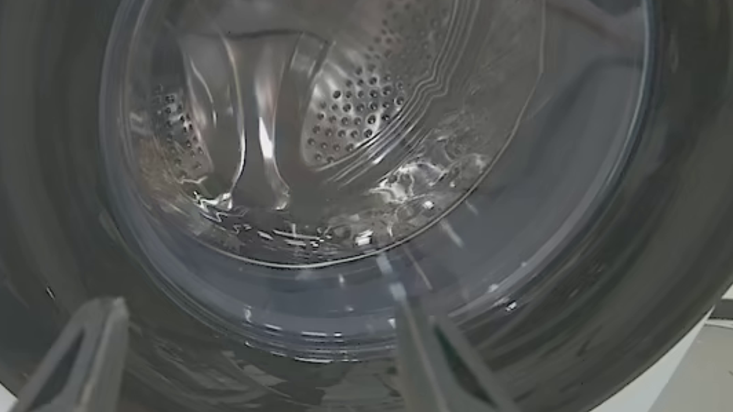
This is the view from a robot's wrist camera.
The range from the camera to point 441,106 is 40 cm.
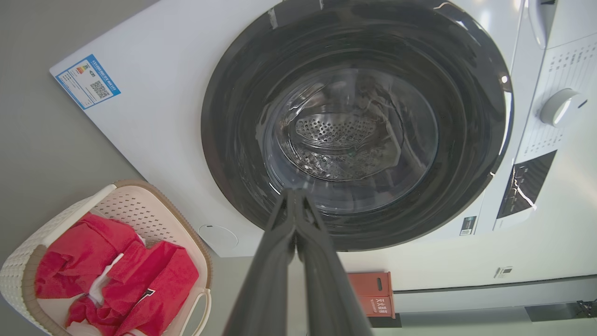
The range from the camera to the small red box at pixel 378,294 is 127 cm.
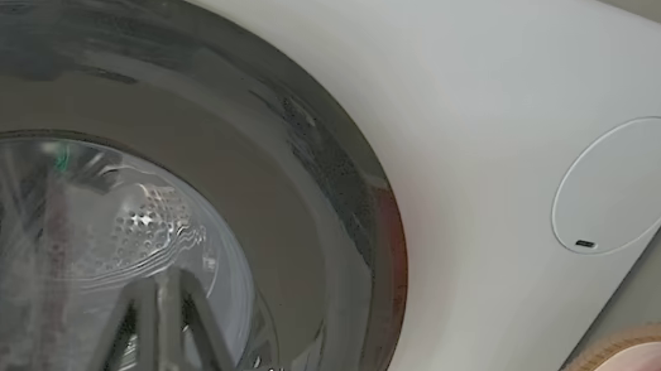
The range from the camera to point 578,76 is 45 cm.
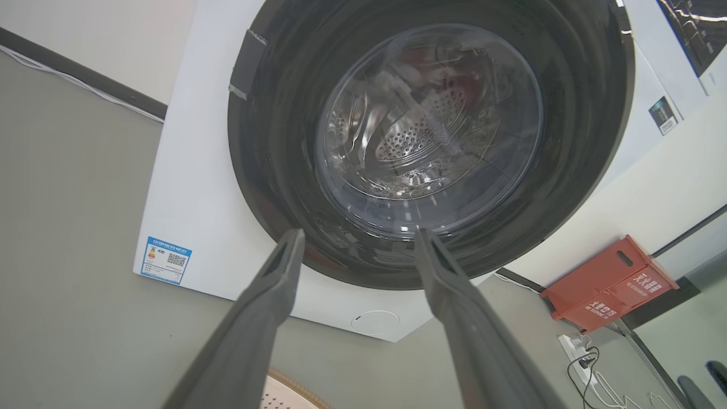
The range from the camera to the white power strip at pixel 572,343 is 102 cm.
